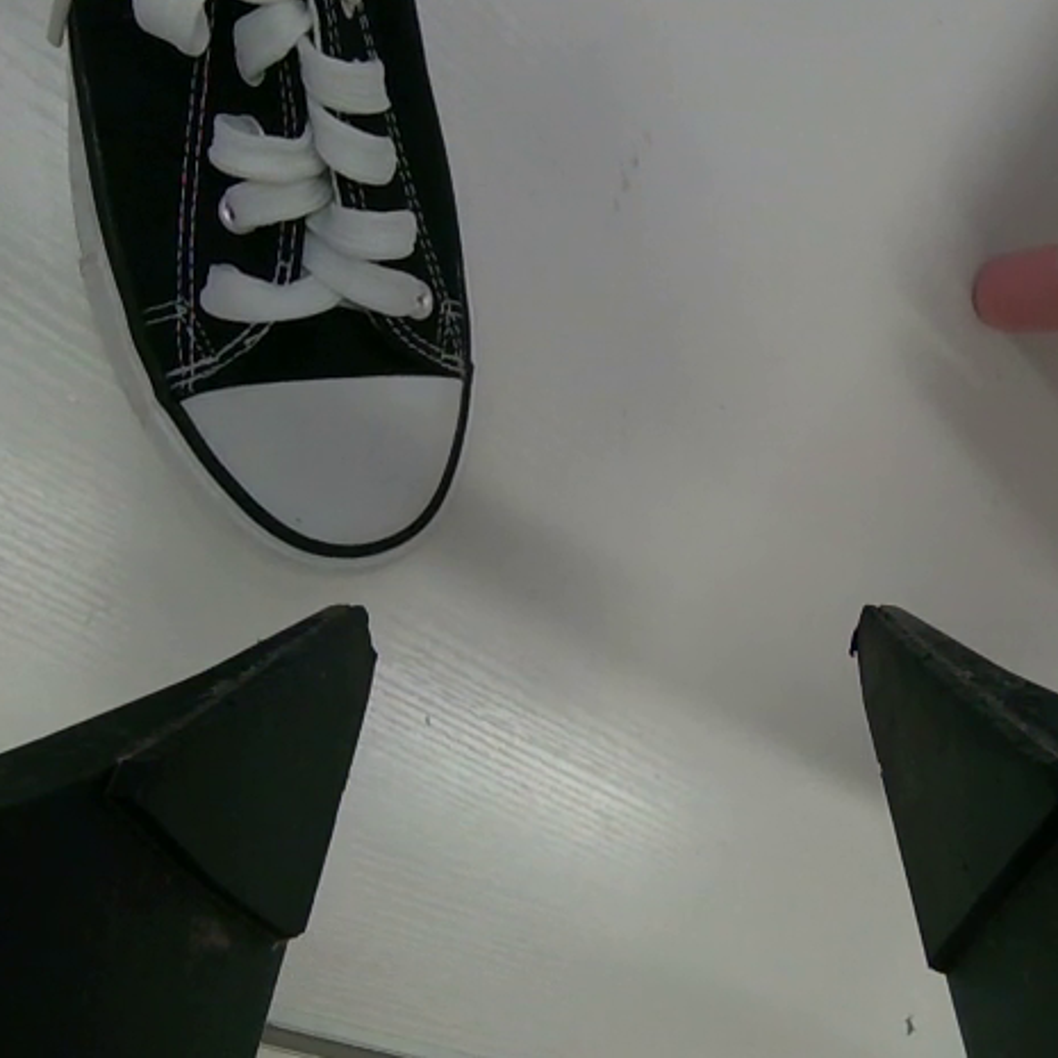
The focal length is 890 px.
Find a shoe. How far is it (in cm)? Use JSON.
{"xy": [269, 228], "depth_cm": 19.7}
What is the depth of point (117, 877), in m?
0.080
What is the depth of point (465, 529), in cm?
28.3
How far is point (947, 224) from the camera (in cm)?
33.6
